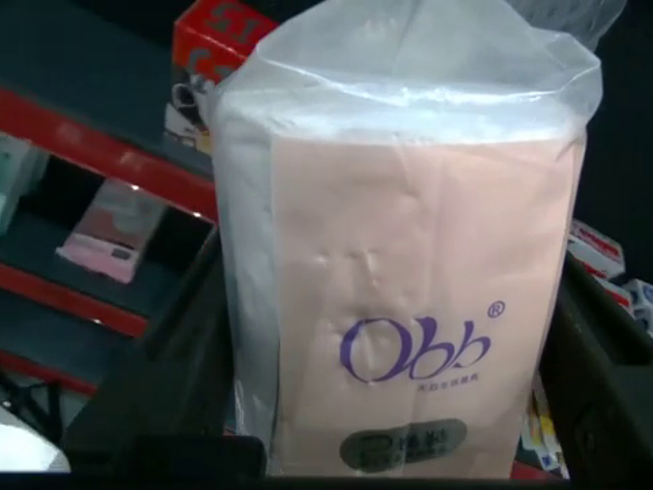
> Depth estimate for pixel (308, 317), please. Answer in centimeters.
8.0 centimeters
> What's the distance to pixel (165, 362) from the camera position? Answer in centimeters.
7.8 centimeters
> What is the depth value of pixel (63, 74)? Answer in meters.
0.433 meters
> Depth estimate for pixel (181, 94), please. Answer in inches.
15.2 inches
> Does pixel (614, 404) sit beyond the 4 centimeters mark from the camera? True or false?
true
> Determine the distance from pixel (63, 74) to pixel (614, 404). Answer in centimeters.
50.8 centimeters
